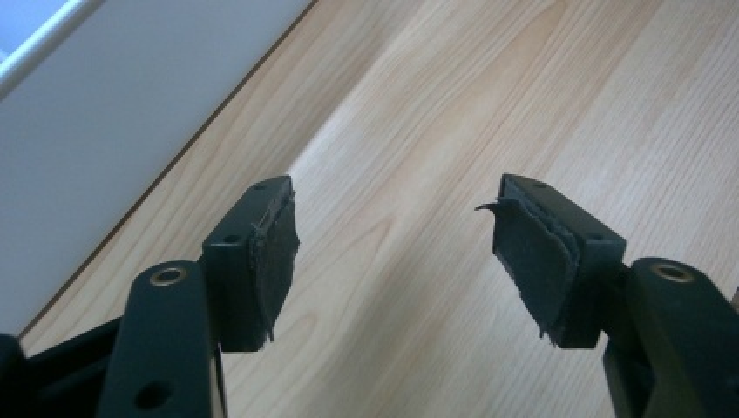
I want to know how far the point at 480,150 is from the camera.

166 millimeters.

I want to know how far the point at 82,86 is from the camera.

111 millimeters.

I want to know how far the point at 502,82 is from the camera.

175 millimeters.

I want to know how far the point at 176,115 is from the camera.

153 millimeters.

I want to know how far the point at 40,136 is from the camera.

109 millimeters.

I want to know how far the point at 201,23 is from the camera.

135 millimeters.

